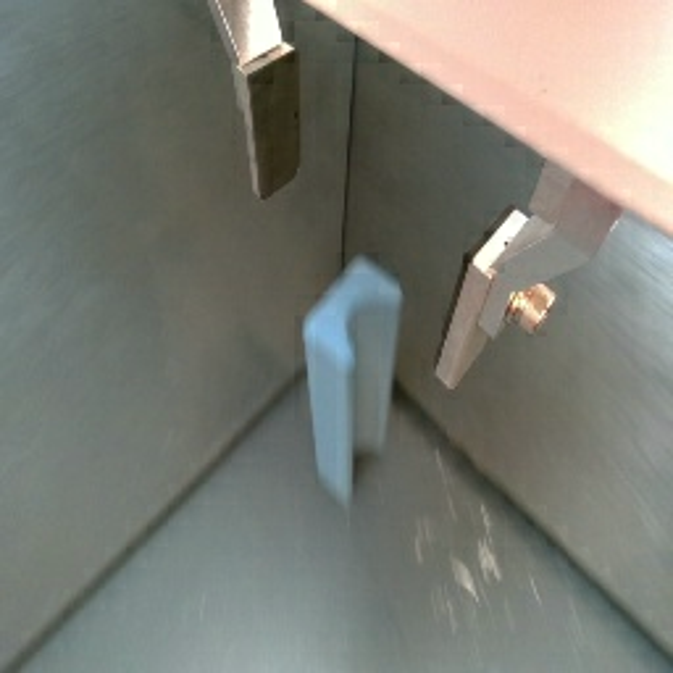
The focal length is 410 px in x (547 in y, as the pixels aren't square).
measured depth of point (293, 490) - 23.6 cm
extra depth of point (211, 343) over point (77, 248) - 3.4 cm
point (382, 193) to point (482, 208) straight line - 6.4 cm
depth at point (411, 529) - 22.3 cm
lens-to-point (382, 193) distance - 26.7 cm
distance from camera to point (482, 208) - 23.3 cm
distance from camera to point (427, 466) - 24.0 cm
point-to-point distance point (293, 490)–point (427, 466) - 7.9 cm
